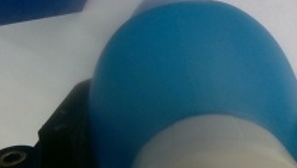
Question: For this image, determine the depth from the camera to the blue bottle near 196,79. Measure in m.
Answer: 0.074 m.

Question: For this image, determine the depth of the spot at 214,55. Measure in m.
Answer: 0.077 m.

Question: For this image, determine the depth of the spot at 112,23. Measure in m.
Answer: 0.225 m.

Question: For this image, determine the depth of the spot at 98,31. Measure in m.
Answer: 0.227 m.

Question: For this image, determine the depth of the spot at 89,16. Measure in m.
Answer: 0.224 m.

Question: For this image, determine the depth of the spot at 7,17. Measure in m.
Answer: 0.111 m.

